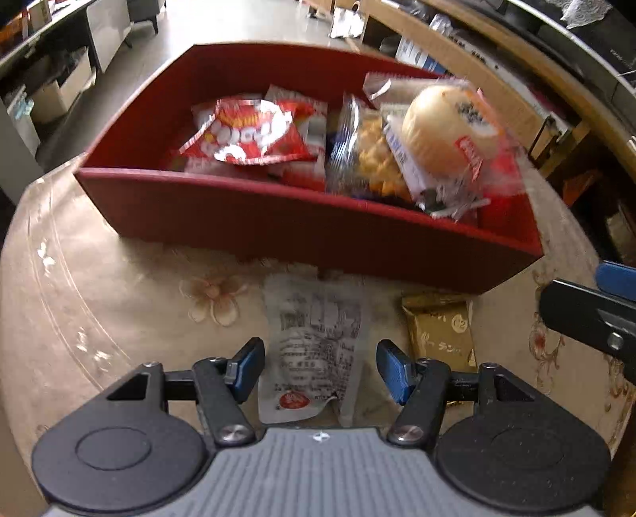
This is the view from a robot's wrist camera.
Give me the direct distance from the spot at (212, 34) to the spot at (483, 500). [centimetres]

about 155.3 centimetres

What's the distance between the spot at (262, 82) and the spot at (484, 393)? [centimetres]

about 29.0 centimetres

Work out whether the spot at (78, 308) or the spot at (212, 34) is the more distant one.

the spot at (212, 34)

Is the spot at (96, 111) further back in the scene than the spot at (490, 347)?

yes

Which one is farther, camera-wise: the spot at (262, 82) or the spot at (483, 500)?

the spot at (262, 82)

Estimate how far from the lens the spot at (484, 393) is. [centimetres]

about 7.3 centimetres

